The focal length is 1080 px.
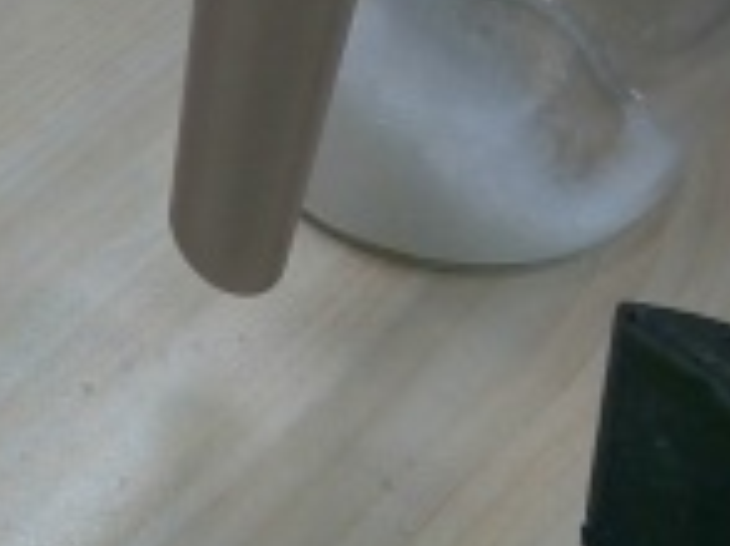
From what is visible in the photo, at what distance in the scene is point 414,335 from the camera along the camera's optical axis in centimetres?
17.2

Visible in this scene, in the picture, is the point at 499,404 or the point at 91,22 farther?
the point at 91,22

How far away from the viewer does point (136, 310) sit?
0.541ft

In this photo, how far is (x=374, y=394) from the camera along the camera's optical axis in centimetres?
16.4

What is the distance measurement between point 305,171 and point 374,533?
0.053m

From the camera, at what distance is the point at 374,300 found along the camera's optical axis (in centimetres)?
17.4

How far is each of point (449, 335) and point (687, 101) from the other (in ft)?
0.243

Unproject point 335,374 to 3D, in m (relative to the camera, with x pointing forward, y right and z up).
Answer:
(0.165, -0.005, -0.015)

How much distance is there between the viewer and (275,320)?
16.9 centimetres

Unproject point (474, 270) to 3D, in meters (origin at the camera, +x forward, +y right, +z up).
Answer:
(0.182, 0.016, 0.000)

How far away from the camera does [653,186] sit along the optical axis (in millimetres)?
197

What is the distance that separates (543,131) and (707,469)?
11.6cm

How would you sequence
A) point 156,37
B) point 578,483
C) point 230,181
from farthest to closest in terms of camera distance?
point 156,37 → point 578,483 → point 230,181

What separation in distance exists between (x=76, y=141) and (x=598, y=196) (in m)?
0.088

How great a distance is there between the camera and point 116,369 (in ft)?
0.517

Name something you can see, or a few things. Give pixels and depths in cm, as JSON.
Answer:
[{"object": "jar", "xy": [533, 67], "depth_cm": 19.7}]

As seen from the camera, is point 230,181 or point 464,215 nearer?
point 230,181

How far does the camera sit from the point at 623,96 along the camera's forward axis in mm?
204
